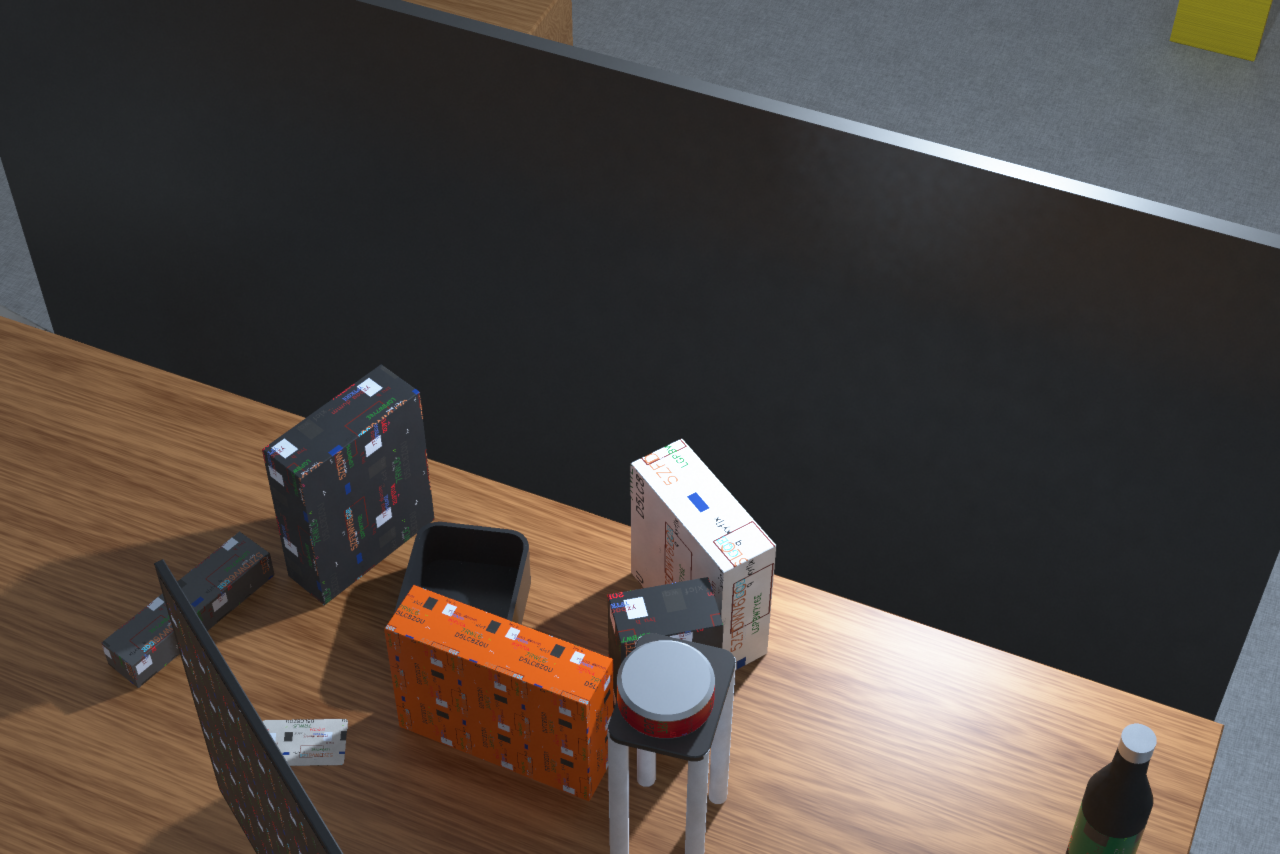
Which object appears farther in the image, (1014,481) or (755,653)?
(1014,481)

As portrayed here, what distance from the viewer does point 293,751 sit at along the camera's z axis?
1977 millimetres

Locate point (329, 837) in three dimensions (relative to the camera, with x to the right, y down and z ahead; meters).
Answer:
(-0.220, 0.291, 1.410)

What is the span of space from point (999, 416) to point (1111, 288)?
0.25 meters

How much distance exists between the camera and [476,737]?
6.384 feet

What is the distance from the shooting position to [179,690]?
6.651 feet

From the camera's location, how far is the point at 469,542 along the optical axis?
6.924 feet

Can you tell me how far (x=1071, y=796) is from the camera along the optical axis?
1945 millimetres

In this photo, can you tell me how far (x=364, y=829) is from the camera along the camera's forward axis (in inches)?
75.55

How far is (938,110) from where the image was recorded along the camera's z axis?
3772 mm

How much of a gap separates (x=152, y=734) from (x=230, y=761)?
35.7 cm

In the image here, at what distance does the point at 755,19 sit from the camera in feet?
13.00

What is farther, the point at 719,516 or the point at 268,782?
the point at 719,516

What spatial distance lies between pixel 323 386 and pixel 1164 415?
116.4cm

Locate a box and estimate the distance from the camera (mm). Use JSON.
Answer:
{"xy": [350, 483], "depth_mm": 2018}

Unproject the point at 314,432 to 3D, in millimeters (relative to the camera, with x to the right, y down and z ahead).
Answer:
(-325, 5, 1989)

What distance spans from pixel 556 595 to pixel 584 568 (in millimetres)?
47

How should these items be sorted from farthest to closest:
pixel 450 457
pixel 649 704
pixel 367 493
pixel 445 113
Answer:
pixel 450 457 → pixel 445 113 → pixel 367 493 → pixel 649 704
